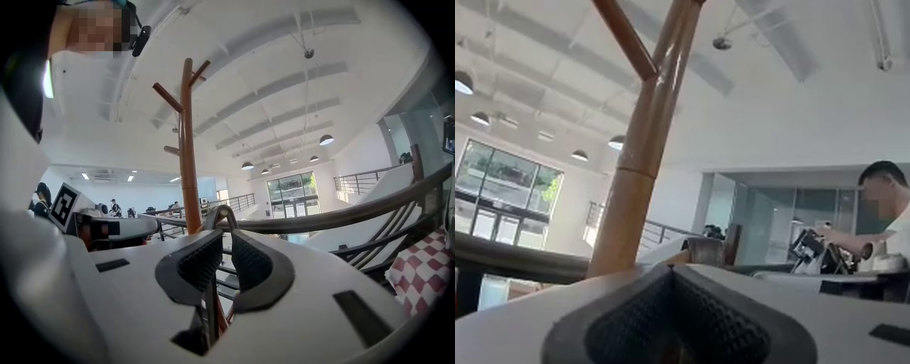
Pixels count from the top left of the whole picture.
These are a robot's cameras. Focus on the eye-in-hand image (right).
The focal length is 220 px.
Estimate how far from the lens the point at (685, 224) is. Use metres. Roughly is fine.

The depth is 4.55 metres.

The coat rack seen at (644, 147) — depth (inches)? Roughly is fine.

Approximately 6 inches.

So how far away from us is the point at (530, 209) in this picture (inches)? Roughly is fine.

I'd estimate 220 inches.

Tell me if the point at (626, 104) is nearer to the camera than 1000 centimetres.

Yes

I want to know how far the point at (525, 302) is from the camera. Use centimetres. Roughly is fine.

I'd say 7 centimetres.

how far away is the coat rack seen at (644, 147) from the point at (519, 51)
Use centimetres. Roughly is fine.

I'd say 501 centimetres.

